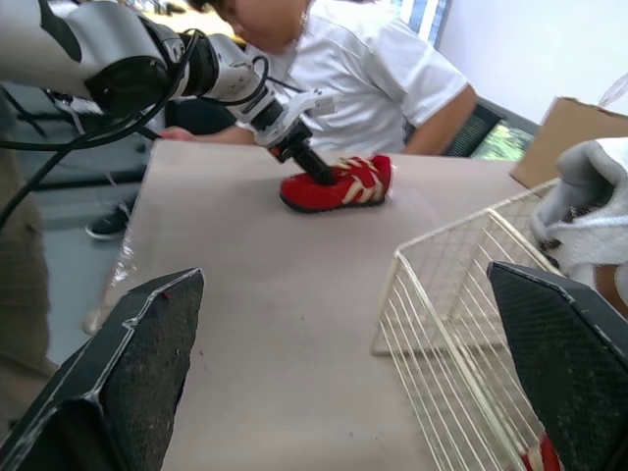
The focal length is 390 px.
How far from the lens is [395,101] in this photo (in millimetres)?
848

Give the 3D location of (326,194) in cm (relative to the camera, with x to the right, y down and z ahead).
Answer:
(1.7, -5.5, 49.0)

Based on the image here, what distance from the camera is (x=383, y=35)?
78.6 centimetres

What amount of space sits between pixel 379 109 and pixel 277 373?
70.9 cm

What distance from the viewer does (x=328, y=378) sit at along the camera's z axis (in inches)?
11.63

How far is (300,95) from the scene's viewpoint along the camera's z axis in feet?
1.598

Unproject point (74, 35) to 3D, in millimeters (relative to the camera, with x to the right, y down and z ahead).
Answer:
(-175, -148, 279)

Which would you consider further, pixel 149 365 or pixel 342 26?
pixel 342 26

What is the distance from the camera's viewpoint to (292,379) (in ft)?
0.954

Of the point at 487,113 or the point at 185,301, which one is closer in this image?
the point at 185,301

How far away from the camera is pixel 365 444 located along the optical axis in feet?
0.844

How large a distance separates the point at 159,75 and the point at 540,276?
328 millimetres

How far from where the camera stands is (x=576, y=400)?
68 millimetres

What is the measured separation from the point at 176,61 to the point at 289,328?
253 millimetres

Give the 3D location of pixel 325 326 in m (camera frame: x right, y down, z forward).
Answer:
(0.011, 0.078, 0.337)

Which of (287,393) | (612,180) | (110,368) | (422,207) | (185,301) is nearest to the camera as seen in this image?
(110,368)

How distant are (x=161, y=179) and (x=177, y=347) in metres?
0.489

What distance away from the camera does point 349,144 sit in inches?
34.68

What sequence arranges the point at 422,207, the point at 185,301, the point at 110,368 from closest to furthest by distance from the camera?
the point at 110,368 → the point at 185,301 → the point at 422,207

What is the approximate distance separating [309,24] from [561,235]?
0.776 metres

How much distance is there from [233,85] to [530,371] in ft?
1.353

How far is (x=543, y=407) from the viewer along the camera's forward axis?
77mm
